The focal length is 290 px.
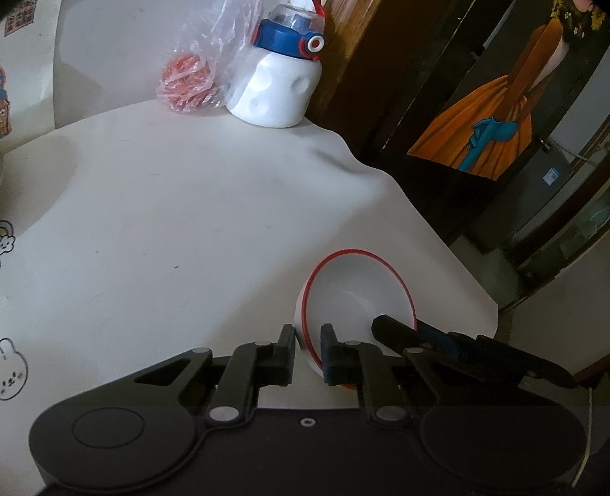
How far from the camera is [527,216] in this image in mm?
1527

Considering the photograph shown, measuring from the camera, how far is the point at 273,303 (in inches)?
7.74

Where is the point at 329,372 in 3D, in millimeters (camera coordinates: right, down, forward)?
(8, 42, 104)

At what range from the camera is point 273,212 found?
0.247m

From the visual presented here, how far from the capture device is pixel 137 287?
16.5 cm

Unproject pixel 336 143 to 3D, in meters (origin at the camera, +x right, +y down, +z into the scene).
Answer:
(0.038, -0.159, 0.354)

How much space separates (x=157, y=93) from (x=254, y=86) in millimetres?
123

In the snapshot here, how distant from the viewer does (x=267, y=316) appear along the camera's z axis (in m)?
0.189

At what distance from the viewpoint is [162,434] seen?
0.045 metres

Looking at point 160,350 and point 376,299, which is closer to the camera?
point 160,350

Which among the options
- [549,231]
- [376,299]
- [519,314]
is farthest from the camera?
[549,231]

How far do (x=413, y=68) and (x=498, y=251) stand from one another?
6.011ft

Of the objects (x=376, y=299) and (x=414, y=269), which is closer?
(x=376, y=299)

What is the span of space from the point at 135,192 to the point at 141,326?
12.0 cm

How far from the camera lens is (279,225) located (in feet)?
0.788

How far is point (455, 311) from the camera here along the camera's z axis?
0.261 meters

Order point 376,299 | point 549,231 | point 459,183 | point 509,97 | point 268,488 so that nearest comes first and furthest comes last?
1. point 268,488
2. point 376,299
3. point 509,97
4. point 459,183
5. point 549,231

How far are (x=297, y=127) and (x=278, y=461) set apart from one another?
1.236 feet

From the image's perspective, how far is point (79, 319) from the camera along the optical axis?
136 mm

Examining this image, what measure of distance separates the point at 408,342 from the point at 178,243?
17.3cm

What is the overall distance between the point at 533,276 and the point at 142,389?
2358mm

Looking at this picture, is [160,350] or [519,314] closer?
[160,350]

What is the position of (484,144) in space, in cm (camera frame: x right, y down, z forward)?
(54.4, -36.8, 70.0)
